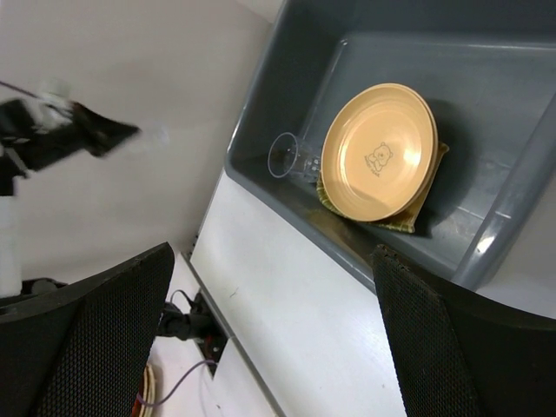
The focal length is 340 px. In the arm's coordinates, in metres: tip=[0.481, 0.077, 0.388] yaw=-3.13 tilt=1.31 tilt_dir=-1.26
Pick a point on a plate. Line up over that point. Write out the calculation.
Plate: pixel (380, 143)
Where the gripper would land: (521, 288)
Offset right in the image ≈ -0.133 m
Offset up in the image ≈ 0.216 m
Image right, in the arm's axes = (cos(yaw), sin(yaw)) = (cos(-3.13), sin(-3.13)) = (-1.000, -0.012)
Image up, in the arm's axes = (-sin(yaw), cos(yaw)) = (0.012, -1.000)
Move = offset right * image right + offset up * image up = -0.133 * (-1.000, -0.012) + 0.216 * (0.012, -1.000) = (0.136, -0.214) m
New position = tip + move = (0.481, 0.077) + (0.136, -0.214) = (0.617, -0.137) m
Length of the move = sqrt(0.136^2 + (-0.214)^2) = 0.254 m
Lined up before the move (within 0.02 m)? 0.254 >= 0.02, so no
